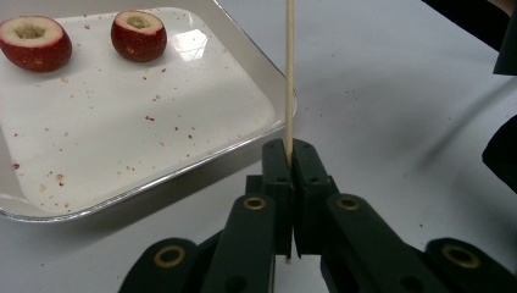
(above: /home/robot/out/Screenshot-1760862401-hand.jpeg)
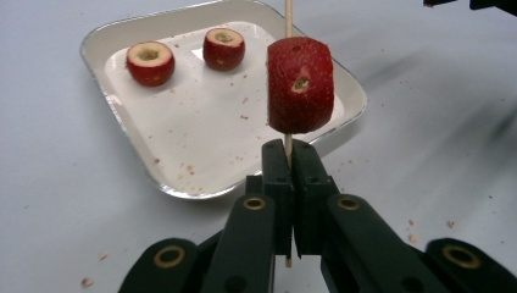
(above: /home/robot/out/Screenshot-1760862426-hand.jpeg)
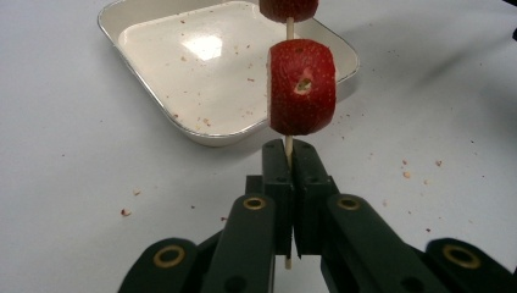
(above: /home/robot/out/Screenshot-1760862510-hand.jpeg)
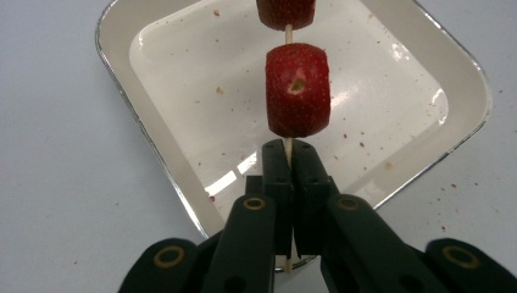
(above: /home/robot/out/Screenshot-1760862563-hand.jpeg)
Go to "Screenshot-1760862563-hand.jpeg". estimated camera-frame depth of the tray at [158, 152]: 4 inches
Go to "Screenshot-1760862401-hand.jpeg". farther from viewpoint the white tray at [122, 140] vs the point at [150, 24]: The point at [150, 24]
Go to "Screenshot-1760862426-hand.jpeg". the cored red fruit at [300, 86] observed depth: 3 inches
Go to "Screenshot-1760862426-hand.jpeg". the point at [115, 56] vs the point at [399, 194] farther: The point at [115, 56]
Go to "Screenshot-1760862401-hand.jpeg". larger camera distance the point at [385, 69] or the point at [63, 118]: The point at [385, 69]
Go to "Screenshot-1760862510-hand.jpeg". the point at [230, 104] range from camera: 7 inches
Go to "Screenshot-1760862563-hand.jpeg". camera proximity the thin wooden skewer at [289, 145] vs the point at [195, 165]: The thin wooden skewer at [289, 145]
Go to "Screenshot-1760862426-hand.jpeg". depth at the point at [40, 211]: 5 inches
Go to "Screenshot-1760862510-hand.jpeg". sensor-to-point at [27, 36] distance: 7 inches
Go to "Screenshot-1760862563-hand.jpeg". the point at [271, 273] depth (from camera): 2 inches
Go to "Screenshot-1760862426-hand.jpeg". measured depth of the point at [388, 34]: 11 inches
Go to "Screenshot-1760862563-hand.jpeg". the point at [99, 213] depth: 5 inches
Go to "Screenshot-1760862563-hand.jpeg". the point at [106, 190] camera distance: 5 inches
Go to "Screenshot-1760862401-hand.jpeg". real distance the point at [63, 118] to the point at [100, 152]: 1 inch
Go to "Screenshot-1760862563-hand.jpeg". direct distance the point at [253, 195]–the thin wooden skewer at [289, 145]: 1 inch
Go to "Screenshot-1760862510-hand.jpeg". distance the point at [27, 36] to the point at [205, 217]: 7 inches
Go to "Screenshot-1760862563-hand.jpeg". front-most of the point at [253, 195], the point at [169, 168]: The point at [253, 195]
